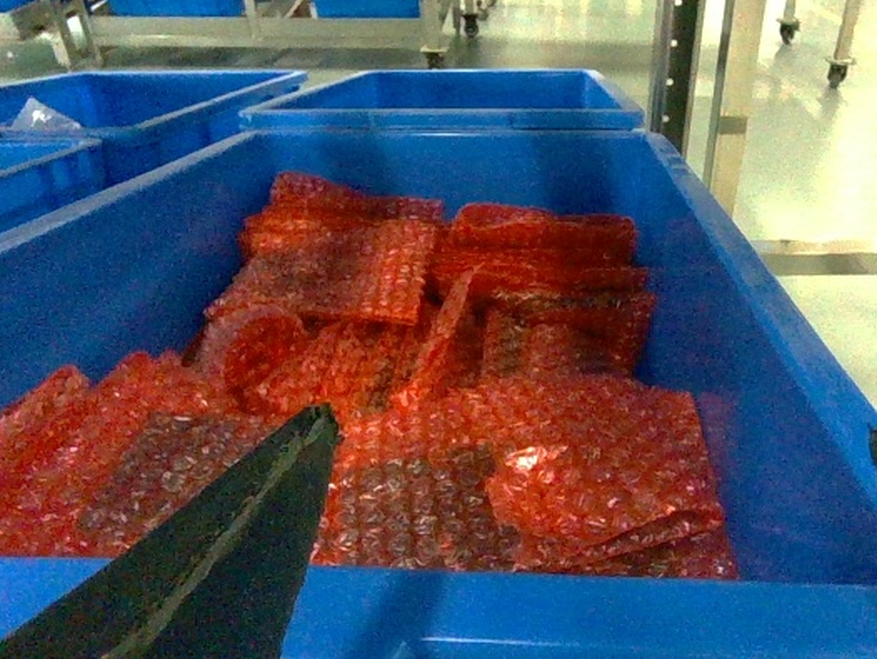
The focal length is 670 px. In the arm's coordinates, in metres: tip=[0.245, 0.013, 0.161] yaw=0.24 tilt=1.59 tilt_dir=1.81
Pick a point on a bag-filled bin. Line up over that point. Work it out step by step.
Bag-filled bin: at (661, 616)
Going straight down, the gripper lands at: (585, 613)
Error right in the image ≈ 0.014 m
Error up in the image ≈ 0.000 m
Image right, in the arm's axes = (cos(yaw), sin(yaw)) = (cos(0.24), sin(0.24)) = (0.971, 0.238)
Image up, in the arm's axes = (-sin(yaw), cos(yaw)) = (-0.238, 0.971)
Move = error right · image right + error up · image up = 0.014 · (0.971, 0.238) + 0.000 · (-0.238, 0.971) = (0.014, 0.003) m
New position = tip + move = (0.245, 0.013) + (0.014, 0.003) = (0.259, 0.016) m
Distance to move = √(0.014² + 0.003²) = 0.014 m
Lined up to begin with (within 0.02 m)? 0.014 < 0.02, so yes
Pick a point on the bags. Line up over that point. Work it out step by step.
Bags: at (425, 392)
Going straight down, the gripper lands at: (585, 613)
Error right in the image ≈ -0.065 m
Error up in the image ≈ 0.180 m
Image right, in the arm's axes = (cos(yaw), sin(yaw)) = (cos(0.24), sin(0.24)) = (0.971, 0.238)
Image up, in the arm's axes = (-sin(yaw), cos(yaw)) = (-0.238, 0.971)
Move = error right · image right + error up · image up = -0.065 · (0.971, 0.238) + 0.180 · (-0.238, 0.971) = (-0.106, 0.159) m
New position = tip + move = (0.245, 0.013) + (-0.106, 0.159) = (0.139, 0.172) m
Distance to move = √((-0.106)² + 0.159²) = 0.191 m
Lined up to begin with (within 0.02 m)? 0.191 ≥ 0.02, so no
